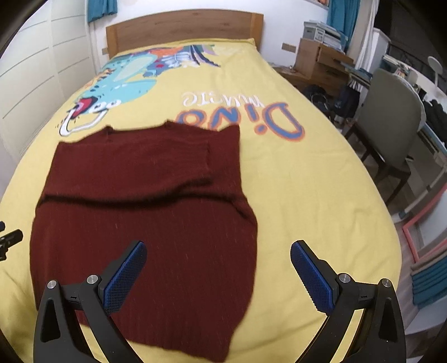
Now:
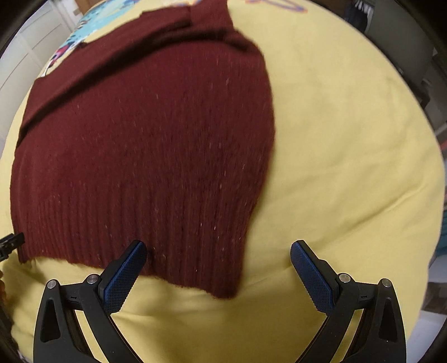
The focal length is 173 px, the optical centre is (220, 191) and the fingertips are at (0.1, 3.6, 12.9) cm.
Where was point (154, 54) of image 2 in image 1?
[178, 202]
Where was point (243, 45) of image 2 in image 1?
[246, 215]
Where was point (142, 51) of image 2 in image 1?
[169, 195]
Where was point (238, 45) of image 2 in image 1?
[242, 213]
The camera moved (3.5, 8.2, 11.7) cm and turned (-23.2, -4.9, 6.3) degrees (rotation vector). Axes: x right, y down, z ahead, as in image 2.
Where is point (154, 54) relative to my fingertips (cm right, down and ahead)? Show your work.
In image 1: (178, 202)
Lens distortion: too large to triangulate
Depth by eye ≈ 15.0 cm
Right of the camera ≈ -8.1 cm
Down from the camera ≈ -16.7 cm
Offset = (right, down, depth) - fingertips = (-8.1, -16.7, 15.0) - (0.1, 3.6, 12.9) = (-8.2, -20.3, 2.1) cm
Between the fingers? no
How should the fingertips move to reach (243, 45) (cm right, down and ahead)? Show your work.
In image 1: (246, 215)
Lens distortion: too large to triangulate
Depth by eye ≈ 13.9 cm
Right of the camera ≈ 2.6 cm
Down from the camera ≈ -16.1 cm
Offset = (right, down, depth) - fingertips = (2.6, -16.1, 13.9) - (0.1, 3.6, 12.9) = (2.5, -19.7, 1.0) cm
Between the fingers? no
